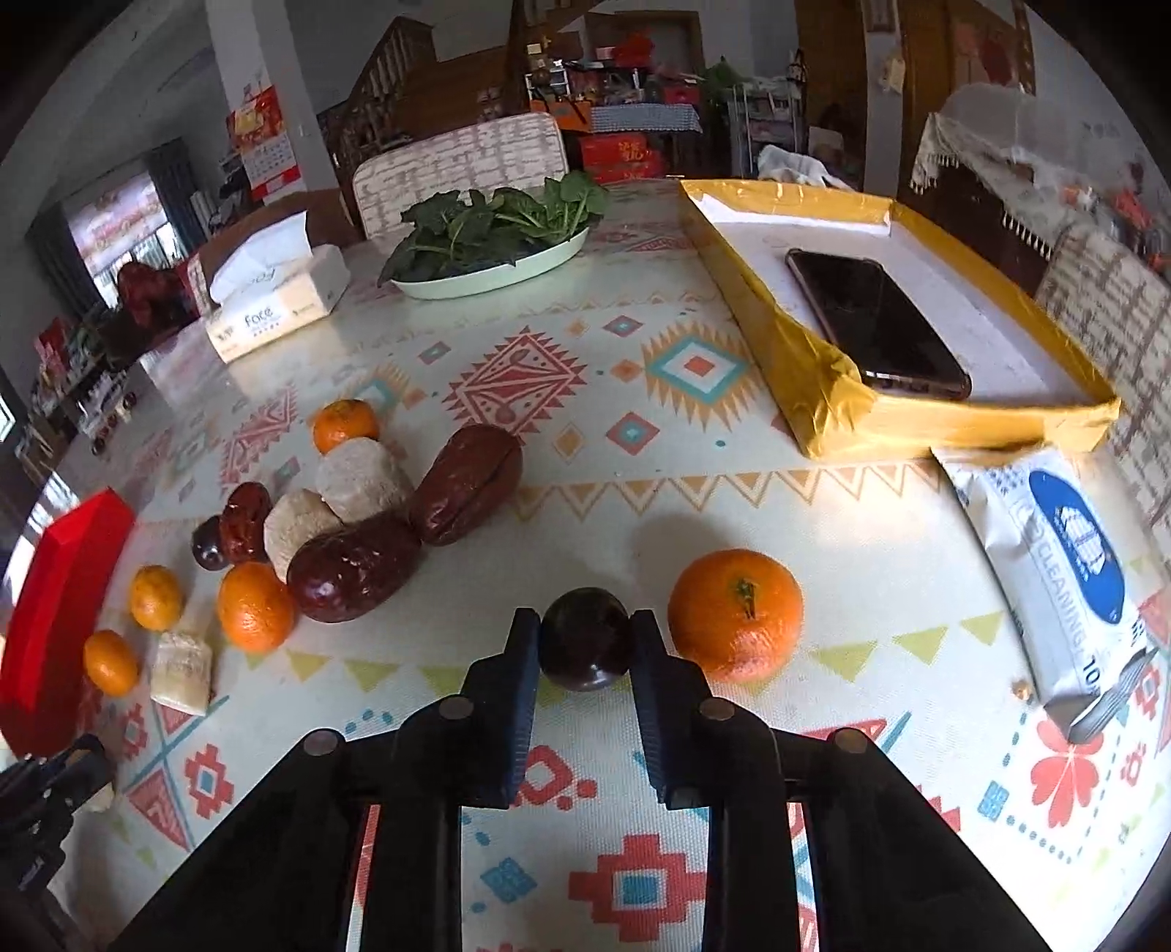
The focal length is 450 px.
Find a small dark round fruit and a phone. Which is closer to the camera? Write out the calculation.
Small dark round fruit: pixel (583, 642), depth ≈ 10.9 cm
Phone: pixel (868, 318), depth ≈ 19.5 cm
Depths: 10.9 < 19.5
Closer: small dark round fruit
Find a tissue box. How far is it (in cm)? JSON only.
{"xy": [257, 315], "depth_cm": 31.1}
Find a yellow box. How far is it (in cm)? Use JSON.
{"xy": [835, 414], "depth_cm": 13.4}
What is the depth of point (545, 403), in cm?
20.3
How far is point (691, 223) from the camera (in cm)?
28.8
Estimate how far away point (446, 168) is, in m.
0.627
